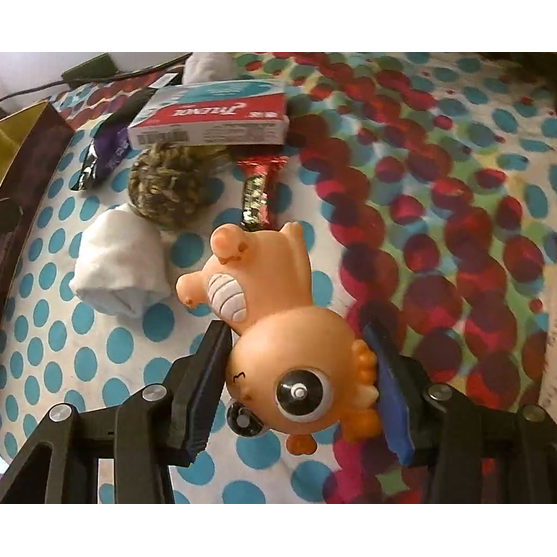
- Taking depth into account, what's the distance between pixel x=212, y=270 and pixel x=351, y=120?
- 16.1 cm
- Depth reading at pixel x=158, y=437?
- 6.6 cm
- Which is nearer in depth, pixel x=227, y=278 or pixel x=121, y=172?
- pixel x=227, y=278
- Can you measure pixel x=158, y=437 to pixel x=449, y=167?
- 21.2 cm
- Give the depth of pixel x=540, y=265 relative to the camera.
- 15.3 cm
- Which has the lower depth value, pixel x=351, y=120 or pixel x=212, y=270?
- pixel x=212, y=270
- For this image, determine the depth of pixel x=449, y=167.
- 18.6 cm
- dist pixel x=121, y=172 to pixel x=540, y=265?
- 32.2 cm
